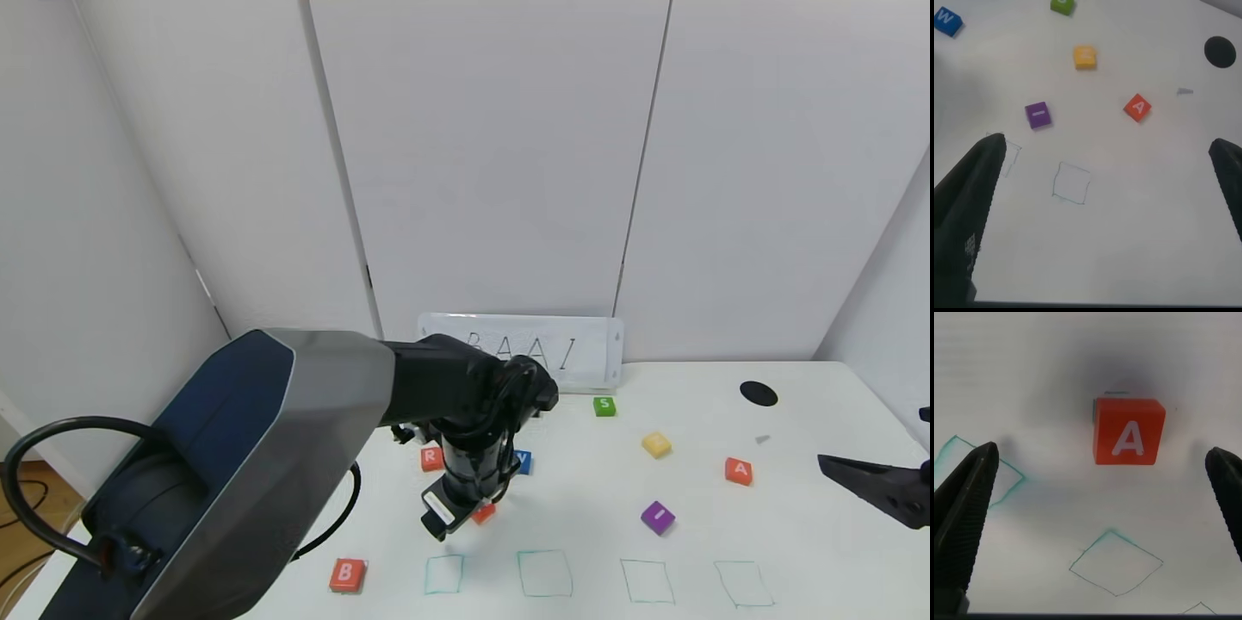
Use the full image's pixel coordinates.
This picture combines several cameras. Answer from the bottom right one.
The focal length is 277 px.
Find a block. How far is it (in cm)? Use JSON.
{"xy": [1128, 432], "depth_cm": 12.5}
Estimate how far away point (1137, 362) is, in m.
0.125
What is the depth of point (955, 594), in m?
0.060
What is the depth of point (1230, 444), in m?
0.151
